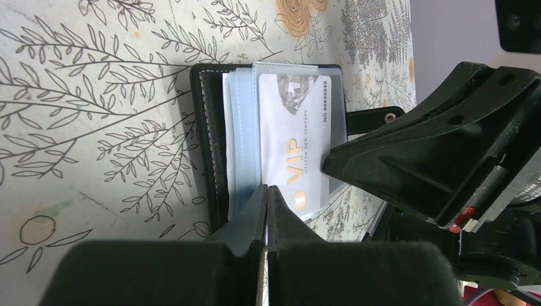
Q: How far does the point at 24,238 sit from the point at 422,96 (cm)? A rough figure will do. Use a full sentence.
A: A straight line from the point at 422,96 to the point at 24,238 would be 63 cm long.
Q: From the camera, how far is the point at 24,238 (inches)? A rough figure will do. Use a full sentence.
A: The camera sees the point at 24,238 at a depth of 3 in.
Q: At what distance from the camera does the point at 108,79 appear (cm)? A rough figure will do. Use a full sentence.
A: Relative to the camera, the point at 108,79 sits at a depth of 9 cm.
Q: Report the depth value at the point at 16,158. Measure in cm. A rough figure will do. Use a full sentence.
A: The distance from the camera to the point at 16,158 is 7 cm.
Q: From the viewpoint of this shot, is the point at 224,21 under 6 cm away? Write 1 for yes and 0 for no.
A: 0
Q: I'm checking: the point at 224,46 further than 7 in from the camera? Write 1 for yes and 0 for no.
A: 0
